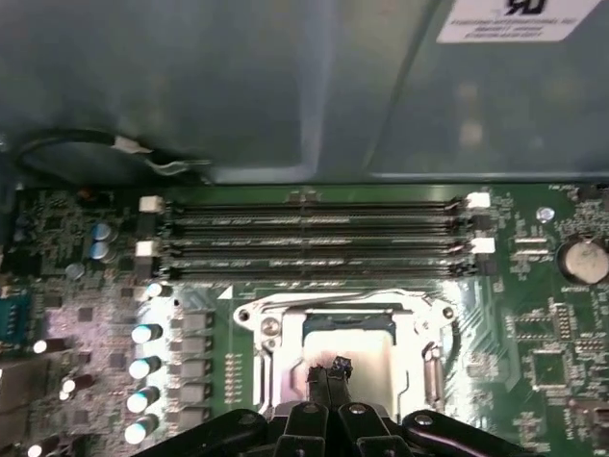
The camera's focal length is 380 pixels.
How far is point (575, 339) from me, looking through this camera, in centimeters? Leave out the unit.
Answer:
17.7
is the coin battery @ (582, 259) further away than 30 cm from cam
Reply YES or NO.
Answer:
NO
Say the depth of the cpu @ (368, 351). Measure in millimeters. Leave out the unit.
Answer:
169
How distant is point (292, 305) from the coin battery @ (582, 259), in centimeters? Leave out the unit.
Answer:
13.9
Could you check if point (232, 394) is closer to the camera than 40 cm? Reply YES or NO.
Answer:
YES
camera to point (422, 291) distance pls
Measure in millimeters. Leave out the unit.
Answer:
178
